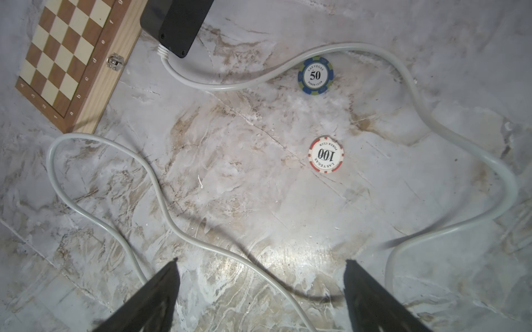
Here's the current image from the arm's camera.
In this image, the depth of the blue poker chip at (315, 76) is roughly 215 mm.
To grasp the white poker chip at (325, 154), the gripper must open about 41 mm.
The real-world distance between the blue poker chip at (315, 76) and the white poker chip at (325, 154) is approximately 85 mm.
